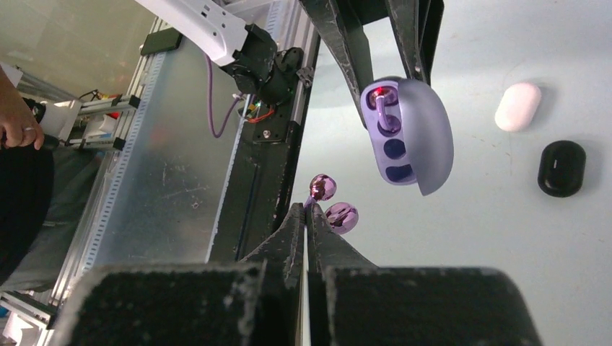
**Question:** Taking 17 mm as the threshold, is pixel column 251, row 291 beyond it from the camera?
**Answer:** Yep.

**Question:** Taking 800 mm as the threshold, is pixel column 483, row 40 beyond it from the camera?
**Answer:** Nope.

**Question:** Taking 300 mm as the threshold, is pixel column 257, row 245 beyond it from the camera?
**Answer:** Yep.

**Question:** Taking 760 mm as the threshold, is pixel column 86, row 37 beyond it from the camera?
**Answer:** Yep.

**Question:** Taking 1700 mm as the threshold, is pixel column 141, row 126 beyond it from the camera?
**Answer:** Nope.

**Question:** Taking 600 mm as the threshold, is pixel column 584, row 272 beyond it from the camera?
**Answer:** Nope.

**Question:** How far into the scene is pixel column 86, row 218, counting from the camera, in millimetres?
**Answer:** Approx. 779 mm.

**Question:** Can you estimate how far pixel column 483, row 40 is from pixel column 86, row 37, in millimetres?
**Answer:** Approx. 2125 mm.

